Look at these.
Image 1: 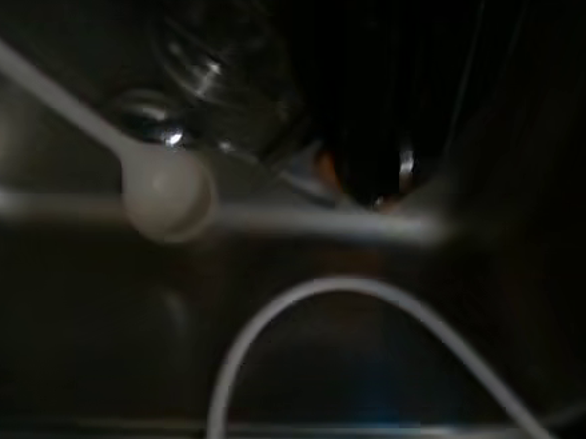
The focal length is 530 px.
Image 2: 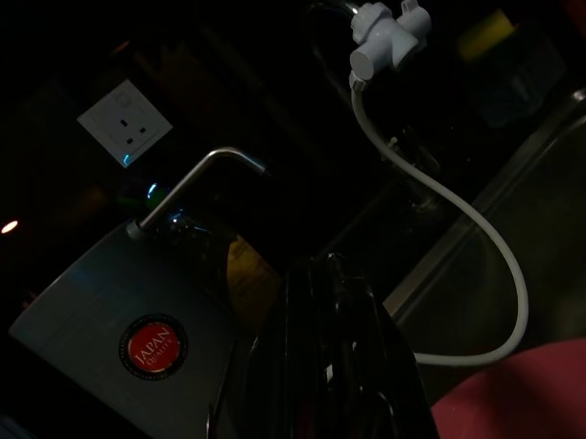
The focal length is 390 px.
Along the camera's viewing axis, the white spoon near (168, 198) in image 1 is 446 mm out.
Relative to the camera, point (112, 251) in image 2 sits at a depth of 296 mm.
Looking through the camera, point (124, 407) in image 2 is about 298 mm away.
